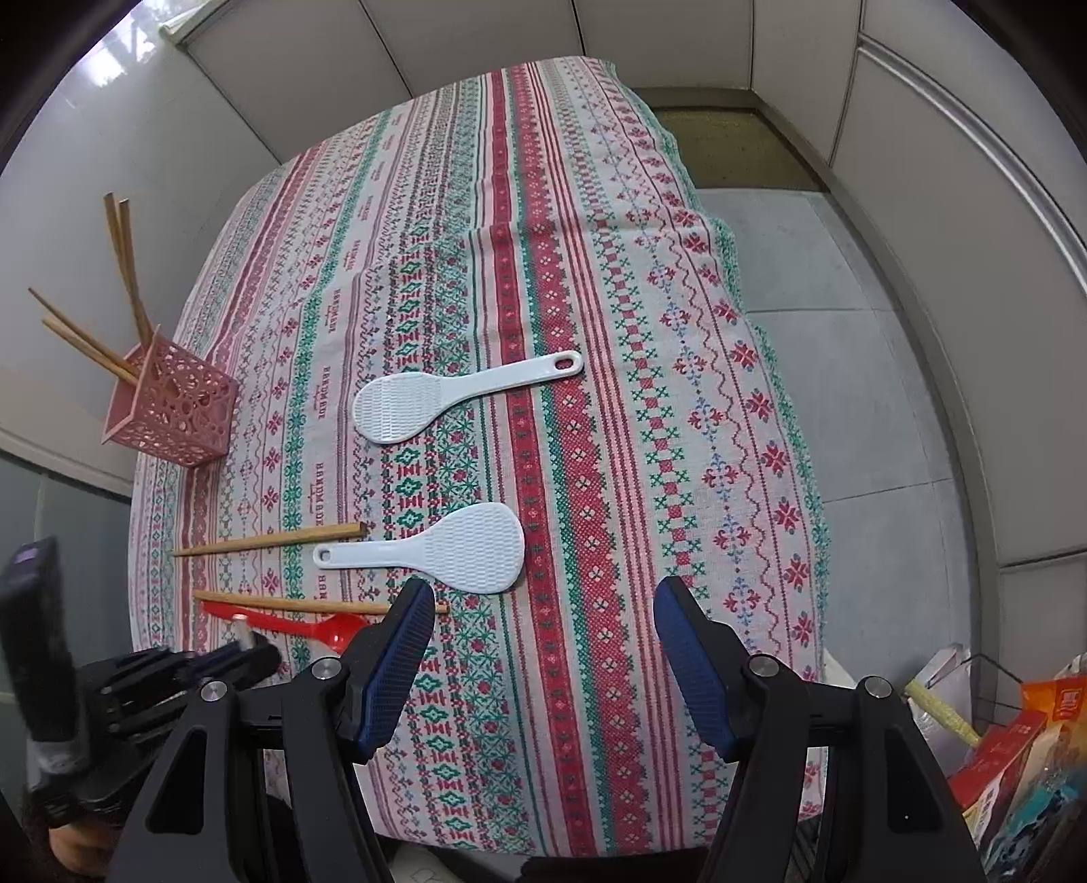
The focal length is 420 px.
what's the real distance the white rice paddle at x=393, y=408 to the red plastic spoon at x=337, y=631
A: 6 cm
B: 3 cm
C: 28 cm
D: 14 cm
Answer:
D
